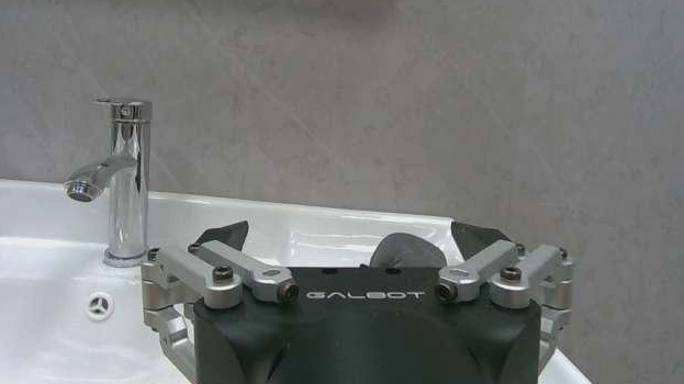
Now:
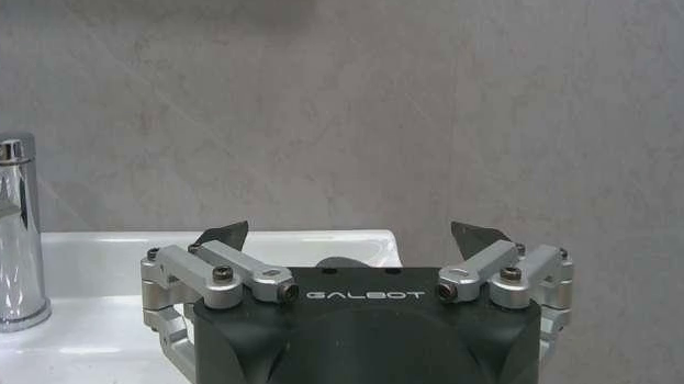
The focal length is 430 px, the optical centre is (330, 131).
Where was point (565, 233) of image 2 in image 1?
[630, 239]
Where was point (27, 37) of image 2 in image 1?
[148, 22]
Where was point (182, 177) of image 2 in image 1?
[266, 152]
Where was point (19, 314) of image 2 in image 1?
[126, 254]
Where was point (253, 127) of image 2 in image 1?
[331, 112]
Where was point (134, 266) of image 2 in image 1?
hidden
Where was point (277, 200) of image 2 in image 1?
[348, 180]
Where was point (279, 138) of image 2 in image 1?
[354, 124]
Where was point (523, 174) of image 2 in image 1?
[587, 177]
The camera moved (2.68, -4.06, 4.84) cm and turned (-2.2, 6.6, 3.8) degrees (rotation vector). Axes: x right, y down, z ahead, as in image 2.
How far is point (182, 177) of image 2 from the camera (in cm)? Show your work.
Same point in image 1: (266, 152)
Lens distortion: small
Corrected for the turn = (266, 152) rotated by (2.2, -6.6, -3.8) degrees = (215, 142)
Shift in y = 142 - 177 = -35 px
Pixels from centre = 142 - 131 = 11 px
Depth = (focal length * move down - pixels from centre * move ahead) / shift = (430 * (-4.06) - 11 * 4.84) / (-35) = (-1745.8 - 53.24) / (-35) = -1799.04 / (-35) = 51.4 cm
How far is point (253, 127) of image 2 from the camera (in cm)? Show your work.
Same point in image 1: (331, 112)
Lens distortion: small
Corrected for the turn = (331, 112) rotated by (2.2, -6.6, -3.8) degrees = (279, 97)
Shift in y = 97 - 127 = -30 px
Pixels from centre = 97 - 131 = -34 px
Depth = (focal length * move down - pixels from centre * move ahead) / shift = (430 * (-4.06) - (-34) * 4.84) / (-30) = (-1745.8 - (-164.56)) / (-30) = -1581.24 / (-30) = 52.7 cm
